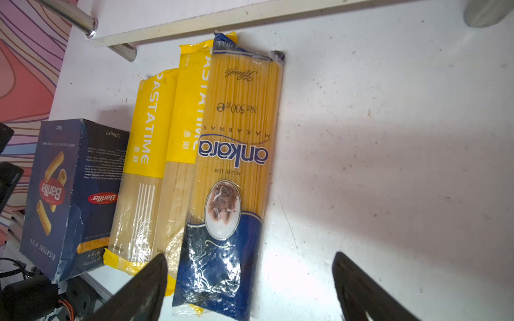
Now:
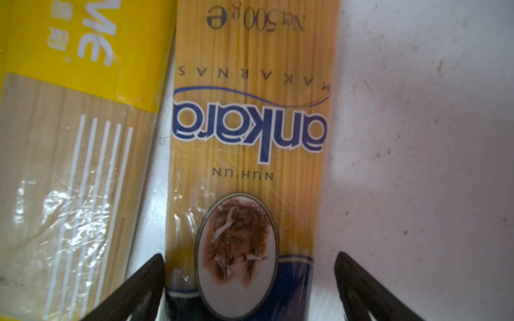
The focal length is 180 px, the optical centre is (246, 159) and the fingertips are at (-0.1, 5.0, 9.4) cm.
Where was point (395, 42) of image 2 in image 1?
[339, 106]
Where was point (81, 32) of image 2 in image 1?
[194, 140]
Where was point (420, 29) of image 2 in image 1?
[352, 96]
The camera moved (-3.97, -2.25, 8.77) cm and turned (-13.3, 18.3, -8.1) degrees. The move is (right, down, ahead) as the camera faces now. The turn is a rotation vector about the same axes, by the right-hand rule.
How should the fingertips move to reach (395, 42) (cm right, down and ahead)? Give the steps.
Match in image 1: (339, 106)
Lens distortion: small
With the camera's turn undone = (339, 106) rotated by (13.3, -18.3, 8.1) degrees = (288, 75)
Disparity in x = 288 − 395 = -107 px
Pixels from centre = 288 − 246 = 42 px
Depth = (focal length × move right − pixels from centre × move ahead) ÷ disparity = (180 × (-3.97) − 42 × 8.77) ÷ (-107) = (-714.6 − 368.34) ÷ (-107) = -1082.94 ÷ (-107) = 10.1 cm
Right of the camera ≈ 8.4 cm
Down from the camera ≈ -6.2 cm
From the fingertips = (right, down, depth) − fingertips = (8.4, -6.2, 10.1) − (-0.1, 5.0, 9.4) = (8.5, -11.2, 0.7) cm
Would closing now pinch that exact spot? no
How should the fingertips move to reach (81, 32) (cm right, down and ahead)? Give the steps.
Match in image 1: (194, 140)
Lens distortion: small
With the camera's turn undone = (194, 140) rotated by (13.3, -18.3, 8.1) degrees = (124, 75)
Disparity in x = 124 − 81 = 43 px
Pixels from centre = 124 − 246 = -122 px
Depth = (focal length × move right − pixels from centre × move ahead) ÷ disparity = (180 × (-3.97) − (-122) × 8.77) ÷ 43 = (-714.6 − (-1069.94)) ÷ 43 = 355.34 ÷ 43 = 8.3 cm
Right of the camera ≈ -7.6 cm
Down from the camera ≈ -5.5 cm
From the fingertips = (right, down, depth) − fingertips = (-7.6, -5.5, 8.3) − (-0.1, 5.0, 9.4) = (-7.5, -10.5, -1.1) cm
Would closing now pinch that exact spot? no
